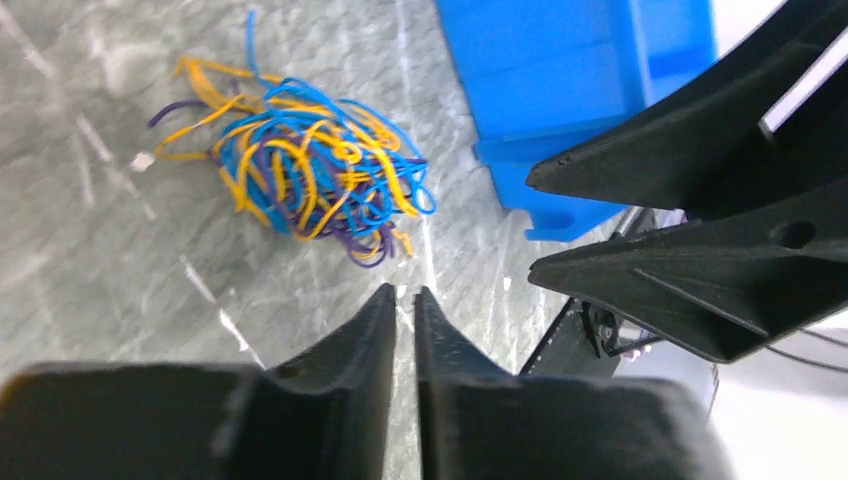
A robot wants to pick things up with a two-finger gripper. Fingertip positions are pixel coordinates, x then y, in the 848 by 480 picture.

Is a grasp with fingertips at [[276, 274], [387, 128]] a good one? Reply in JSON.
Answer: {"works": false, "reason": "blocked"}

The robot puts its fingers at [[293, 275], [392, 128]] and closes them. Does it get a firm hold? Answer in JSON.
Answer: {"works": false, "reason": "blocked"}

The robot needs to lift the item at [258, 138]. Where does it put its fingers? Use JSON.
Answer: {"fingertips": [[269, 266], [348, 89]]}

